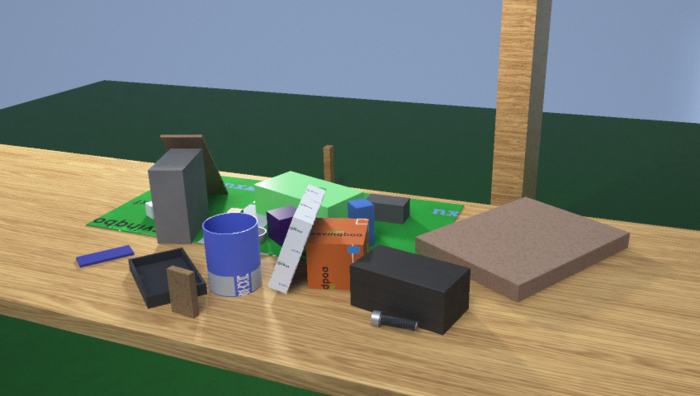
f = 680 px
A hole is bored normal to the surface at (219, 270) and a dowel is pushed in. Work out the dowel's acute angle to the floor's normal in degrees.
89
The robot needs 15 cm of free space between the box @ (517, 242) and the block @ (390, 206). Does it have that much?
no
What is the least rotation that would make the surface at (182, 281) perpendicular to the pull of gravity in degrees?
90
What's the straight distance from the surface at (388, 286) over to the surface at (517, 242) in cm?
24
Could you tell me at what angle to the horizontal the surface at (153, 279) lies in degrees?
0
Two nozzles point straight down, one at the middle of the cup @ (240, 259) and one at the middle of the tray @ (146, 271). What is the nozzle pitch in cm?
9
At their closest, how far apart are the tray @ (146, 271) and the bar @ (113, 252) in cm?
4
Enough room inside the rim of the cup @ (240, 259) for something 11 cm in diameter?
no
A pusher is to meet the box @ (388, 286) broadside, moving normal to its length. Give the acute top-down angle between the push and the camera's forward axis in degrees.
34
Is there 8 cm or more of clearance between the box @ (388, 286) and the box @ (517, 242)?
no
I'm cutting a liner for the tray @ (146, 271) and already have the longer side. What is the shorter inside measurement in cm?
7
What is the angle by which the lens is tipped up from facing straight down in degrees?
69
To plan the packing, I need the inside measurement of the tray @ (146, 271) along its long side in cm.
11
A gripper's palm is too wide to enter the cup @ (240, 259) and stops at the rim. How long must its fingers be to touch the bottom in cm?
8
